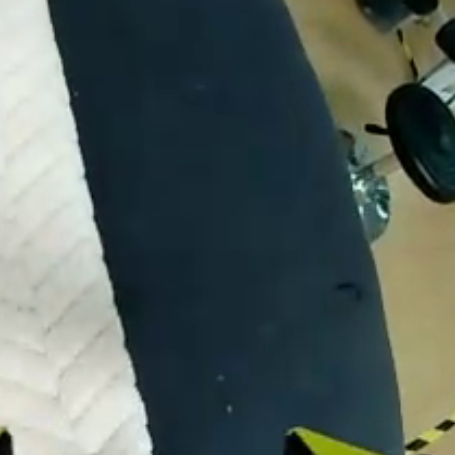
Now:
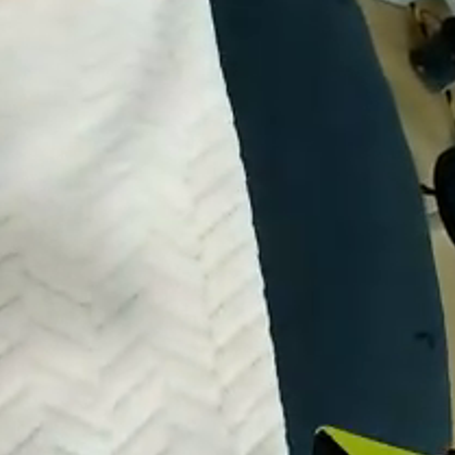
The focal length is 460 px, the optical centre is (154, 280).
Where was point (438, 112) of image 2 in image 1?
[390, 51]
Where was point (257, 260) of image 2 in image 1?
[92, 218]
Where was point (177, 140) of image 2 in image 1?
out of view
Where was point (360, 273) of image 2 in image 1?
[245, 217]
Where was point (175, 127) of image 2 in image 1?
out of view
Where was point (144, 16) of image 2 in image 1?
out of view
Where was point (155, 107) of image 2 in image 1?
out of view
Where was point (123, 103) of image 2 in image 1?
out of view
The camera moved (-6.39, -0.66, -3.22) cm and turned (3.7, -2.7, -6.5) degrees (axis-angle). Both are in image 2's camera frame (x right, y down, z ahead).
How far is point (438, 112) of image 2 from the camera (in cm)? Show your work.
Match in image 1: (390, 51)
Lens distortion: too large to triangulate
Estimated depth ≈ 138.1 cm
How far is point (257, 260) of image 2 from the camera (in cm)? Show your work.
Match in image 1: (92, 218)
Lens distortion: small
Corrected for the turn = (92, 218) rotated by (-3.7, 2.7, 6.5) degrees = (120, 243)
Disparity in x = 120 - 257 = -137 px
Pixels from centre = 120 - 154 = -34 px
Depth = (focal length × move right - pixels from centre × move ahead) / disparity = (460 × (-6.39) - (-34) × (-3.22)) / (-137) = (-2939.4 - 109.48) / (-137) = -3048.88 / (-137) = 22.3 cm
